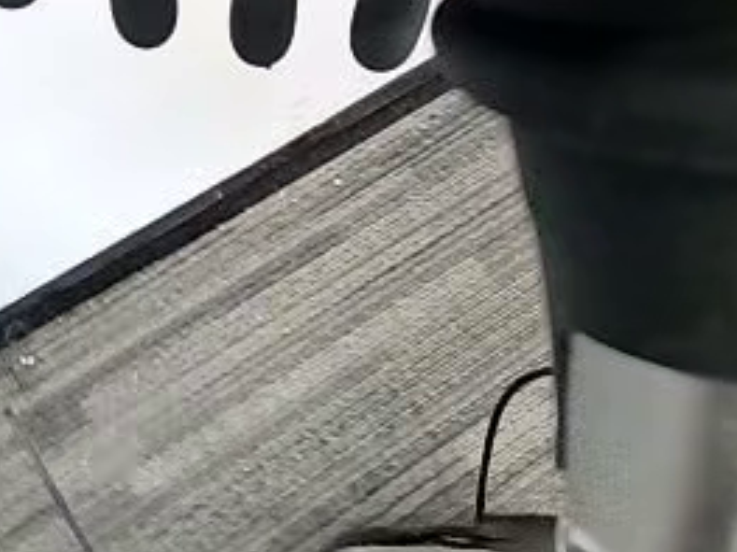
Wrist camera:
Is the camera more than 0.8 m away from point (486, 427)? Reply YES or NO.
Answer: NO
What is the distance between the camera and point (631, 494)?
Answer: 0.079 m
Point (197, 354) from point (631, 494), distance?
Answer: 0.516 m
